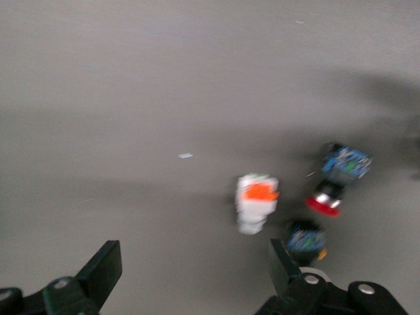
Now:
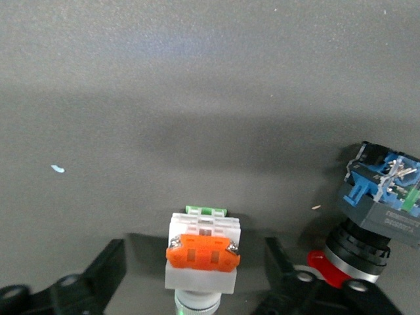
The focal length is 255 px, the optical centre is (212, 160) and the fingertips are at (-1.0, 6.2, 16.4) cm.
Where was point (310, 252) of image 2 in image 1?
[306, 198]
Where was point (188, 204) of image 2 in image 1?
[250, 172]
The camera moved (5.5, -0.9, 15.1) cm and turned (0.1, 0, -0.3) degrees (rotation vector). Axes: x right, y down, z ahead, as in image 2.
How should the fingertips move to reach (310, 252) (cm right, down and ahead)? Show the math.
Match in image 1: (306, 198)
Lens distortion: small
With the camera's turn undone = (306, 198) rotated by (-0.1, 0, 0.3) degrees = (306, 199)
Parallax in y = 199 - 252 = -53 px
Pixels from centre = 199 - 160 = 39 px
Depth = (focal length * move down - pixels from centre * move ahead) / parallax = (255 * (-0.9) - 39 * 15.1) / (-53) = (-229.5 - 588.9) / (-53) = -818.4 / (-53) = 15.4 cm
Right of the camera = (x - centre x) * depth / focal length = (310 - 212) * 15.4 / 255 = 5.9 cm
Down from the camera = (y - centre y) * depth / focal length = (252 - 160) * 15.4 / 255 = 5.6 cm
Offset = (right, down, depth) - fingertips = (5.9, 5.6, 15.4) - (-1.0, 6.2, 16.4) = (6.9, -0.6, -1.0) cm
Between the fingers? no
